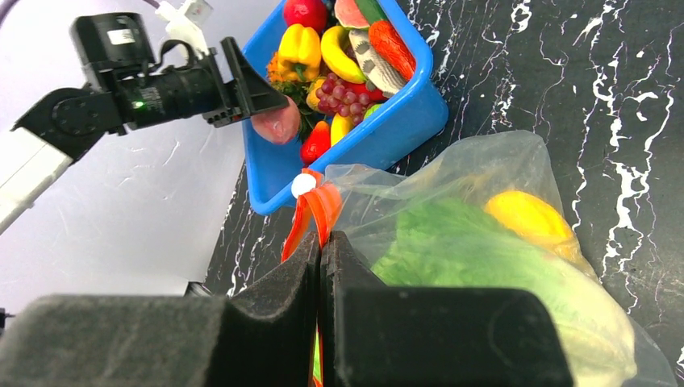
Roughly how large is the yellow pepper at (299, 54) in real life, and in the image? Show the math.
Actual size ≈ 8.7 cm
Endpoints: (299, 24), (299, 81)
Apparent size = 81 - 24 = 57 px
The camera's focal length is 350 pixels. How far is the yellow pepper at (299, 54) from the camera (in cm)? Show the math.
Depth = focal length × actual size / apparent size = 350 × 8.7 / 57 = 53.4 cm
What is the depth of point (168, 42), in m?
0.43
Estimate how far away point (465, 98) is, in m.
0.46
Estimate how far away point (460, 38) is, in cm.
49.5
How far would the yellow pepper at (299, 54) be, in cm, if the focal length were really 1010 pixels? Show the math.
Depth = focal length × actual size / apparent size = 1010 × 8.7 / 57 = 154.2 cm
